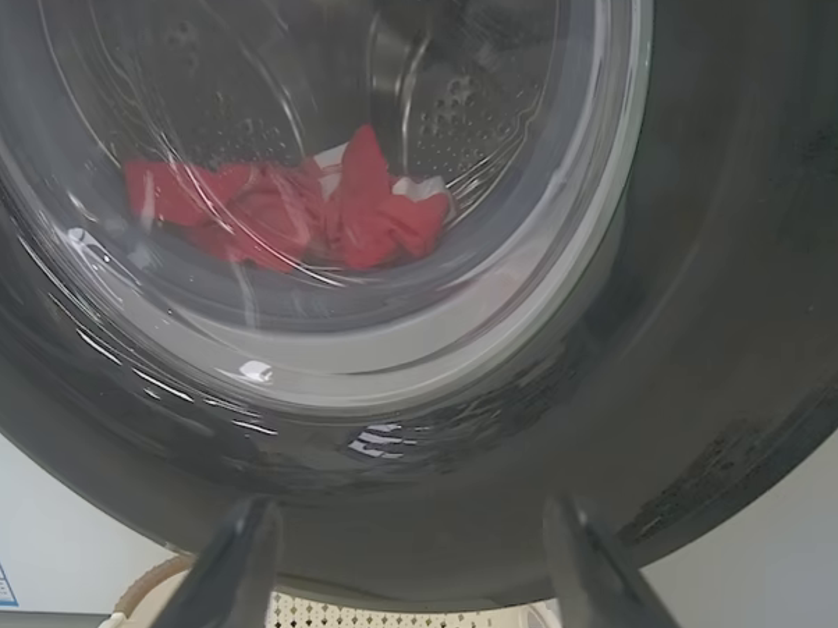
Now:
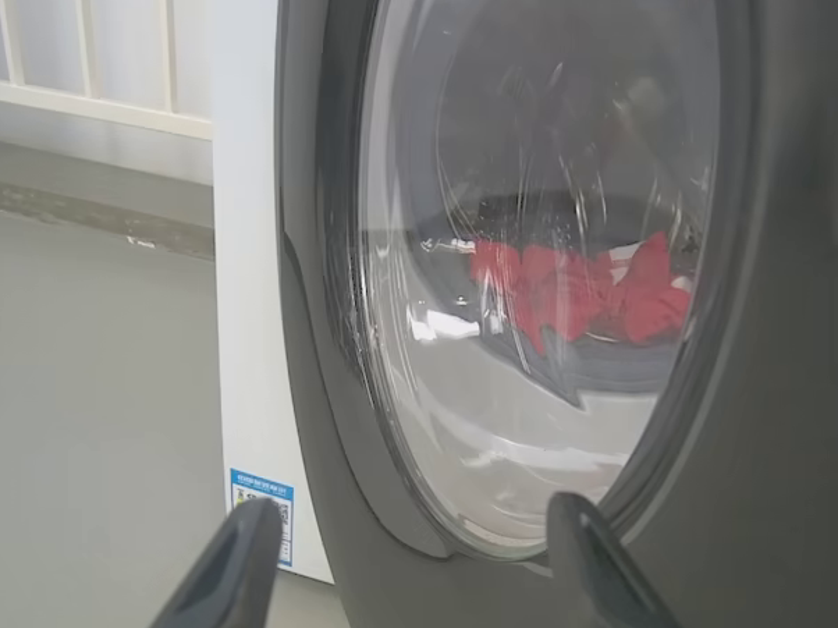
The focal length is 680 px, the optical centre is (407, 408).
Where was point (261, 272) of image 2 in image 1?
out of view
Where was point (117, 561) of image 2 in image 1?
out of view
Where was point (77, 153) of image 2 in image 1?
out of view
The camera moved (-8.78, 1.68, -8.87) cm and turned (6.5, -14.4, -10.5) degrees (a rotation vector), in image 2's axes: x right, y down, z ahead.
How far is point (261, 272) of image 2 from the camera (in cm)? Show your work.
In image 1: out of view, so can't triangulate
Depth by eye ~ 52.1 cm
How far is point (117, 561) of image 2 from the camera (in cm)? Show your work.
In image 1: out of view, so can't triangulate
Depth by eye ~ 70.1 cm
